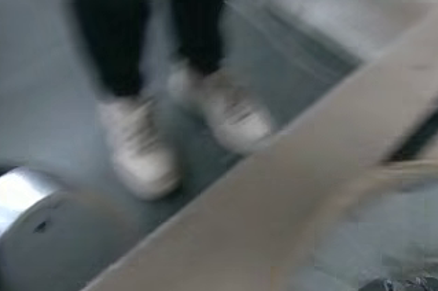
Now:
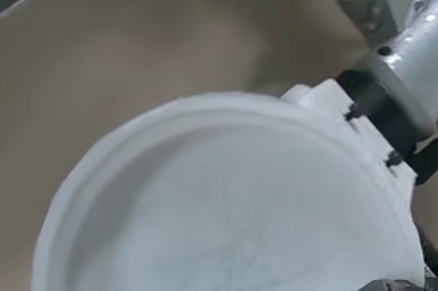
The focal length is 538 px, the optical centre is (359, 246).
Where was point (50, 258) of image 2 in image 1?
moved
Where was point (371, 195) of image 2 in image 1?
moved
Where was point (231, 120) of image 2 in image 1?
moved
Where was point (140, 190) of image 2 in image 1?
moved
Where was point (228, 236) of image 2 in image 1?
out of view
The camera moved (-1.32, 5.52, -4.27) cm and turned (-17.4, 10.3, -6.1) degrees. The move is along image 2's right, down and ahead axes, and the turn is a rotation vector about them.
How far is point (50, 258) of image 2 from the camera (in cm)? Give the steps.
Match in image 1: it moved, so can't triangulate
Depth by eye ≈ 9.2 cm
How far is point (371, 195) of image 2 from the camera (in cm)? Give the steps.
Match in image 1: it moved, so can't triangulate
Depth by eye ≈ 10.2 cm
